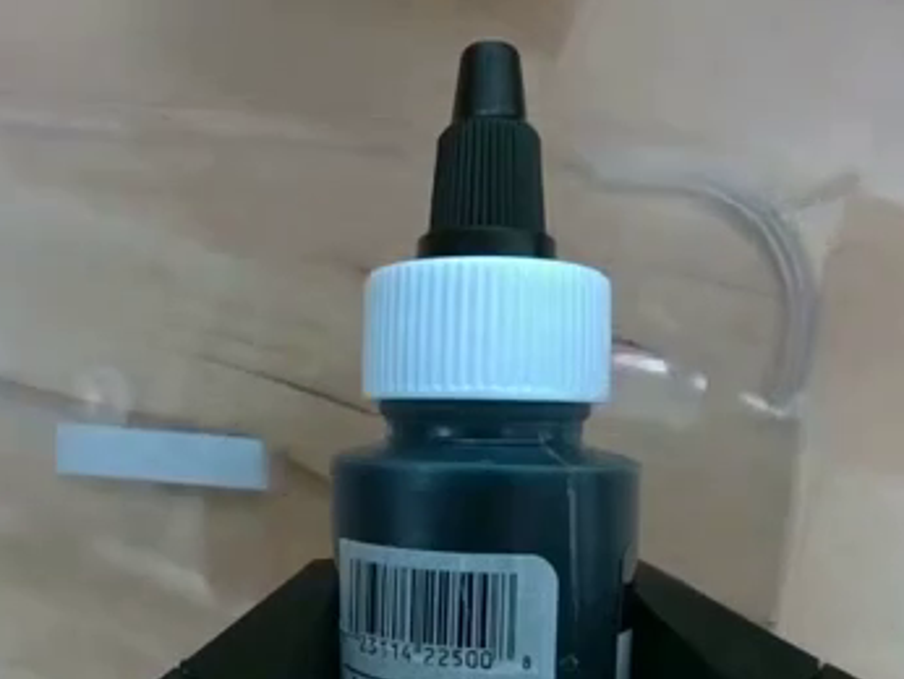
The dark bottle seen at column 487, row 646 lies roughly 2 cm from the fingertips.
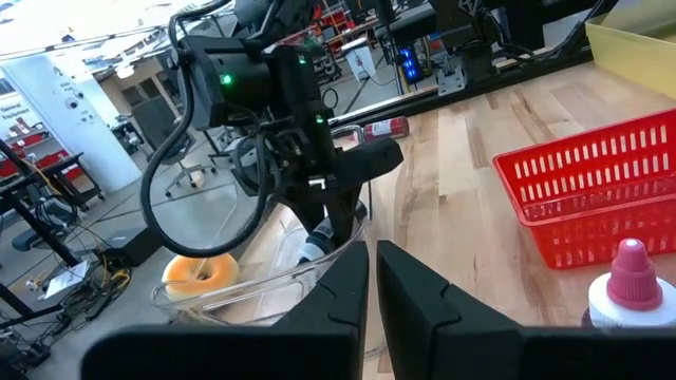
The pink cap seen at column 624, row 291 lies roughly 10 cm from the fingertips.
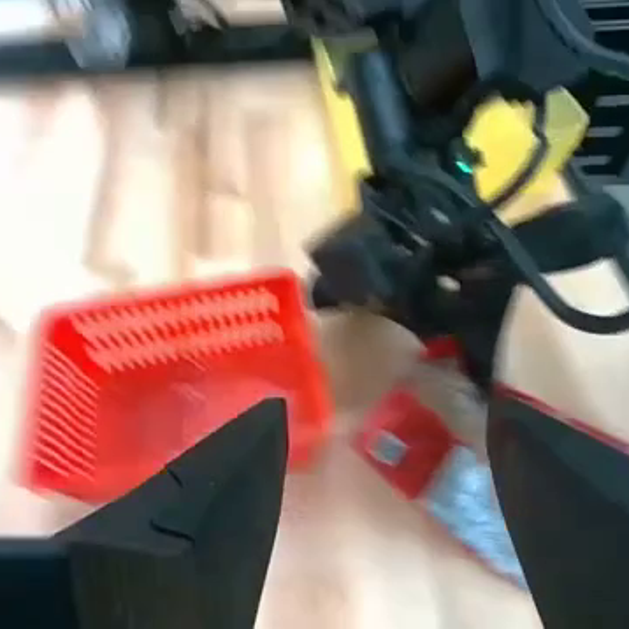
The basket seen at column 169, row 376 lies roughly 28 cm from the fingertips.
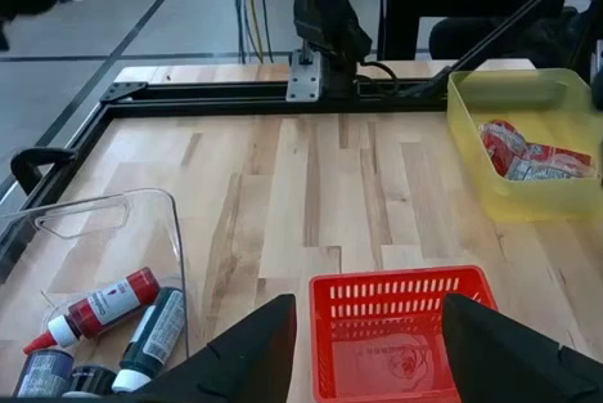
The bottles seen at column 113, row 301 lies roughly 34 cm from the fingertips.
